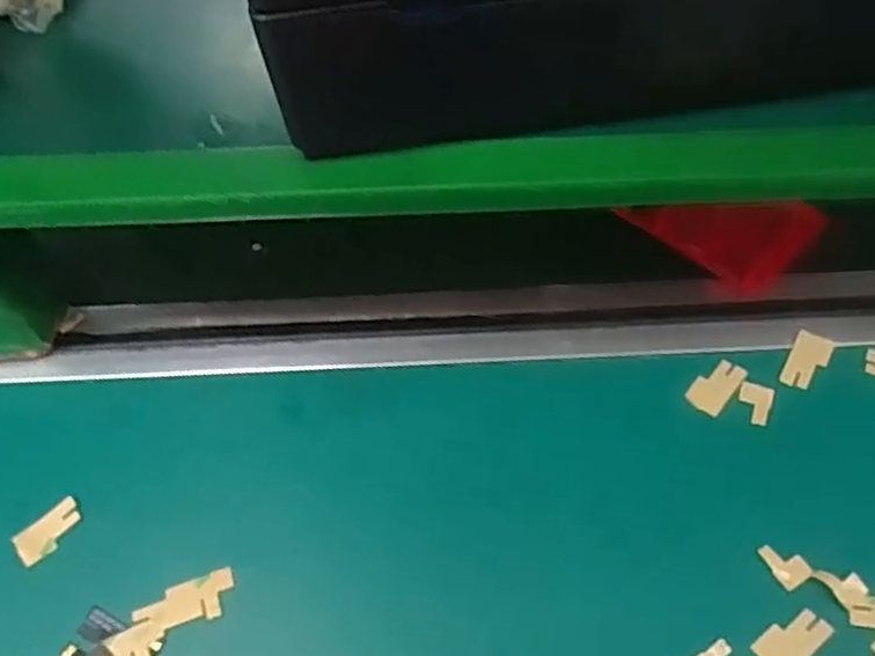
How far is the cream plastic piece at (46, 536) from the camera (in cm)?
32.4
